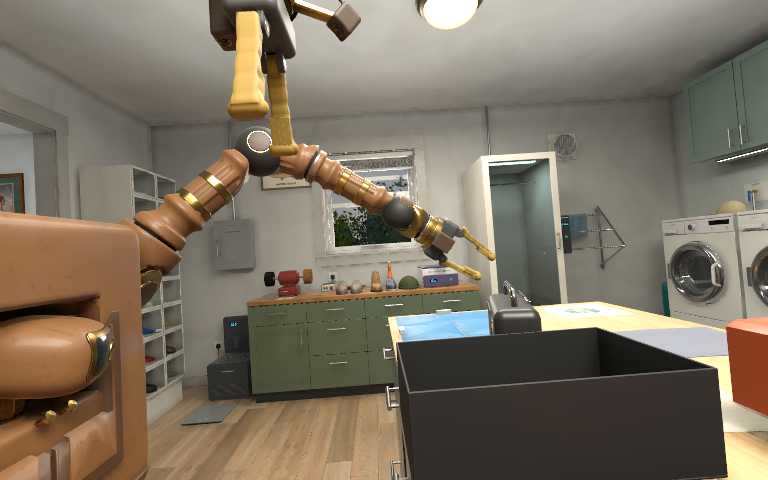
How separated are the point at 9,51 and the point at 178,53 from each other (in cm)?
89.7

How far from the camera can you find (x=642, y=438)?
410 mm

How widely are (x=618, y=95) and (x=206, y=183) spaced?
13.231 feet

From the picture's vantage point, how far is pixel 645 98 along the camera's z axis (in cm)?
358.3

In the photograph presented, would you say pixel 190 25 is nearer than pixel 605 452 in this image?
No

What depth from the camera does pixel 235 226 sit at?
3.369 meters

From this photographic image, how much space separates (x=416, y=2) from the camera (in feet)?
6.407

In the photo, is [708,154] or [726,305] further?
[708,154]

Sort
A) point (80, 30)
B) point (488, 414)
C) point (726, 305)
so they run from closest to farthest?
point (488, 414) → point (80, 30) → point (726, 305)

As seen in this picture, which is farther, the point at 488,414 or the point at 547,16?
the point at 547,16

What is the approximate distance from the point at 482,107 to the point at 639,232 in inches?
76.14

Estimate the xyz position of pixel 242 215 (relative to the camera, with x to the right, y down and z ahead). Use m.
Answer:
(-1.329, -0.230, 3.449)

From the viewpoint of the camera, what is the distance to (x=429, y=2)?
74.42 inches

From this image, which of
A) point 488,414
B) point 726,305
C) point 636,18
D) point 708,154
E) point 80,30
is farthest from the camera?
point 708,154

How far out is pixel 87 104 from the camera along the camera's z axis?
2.688 metres

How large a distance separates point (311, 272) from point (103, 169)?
1637 mm

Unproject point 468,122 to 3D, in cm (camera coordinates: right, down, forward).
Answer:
(81.2, -113.0, 353.1)

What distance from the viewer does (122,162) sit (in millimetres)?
3027

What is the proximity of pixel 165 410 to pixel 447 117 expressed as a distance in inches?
135.91

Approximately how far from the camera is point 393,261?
3471 mm

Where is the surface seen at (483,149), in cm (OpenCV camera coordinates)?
(95.5, -86.9, 352.7)

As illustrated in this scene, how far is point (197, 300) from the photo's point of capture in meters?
3.414

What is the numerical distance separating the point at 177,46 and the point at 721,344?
2.838 meters
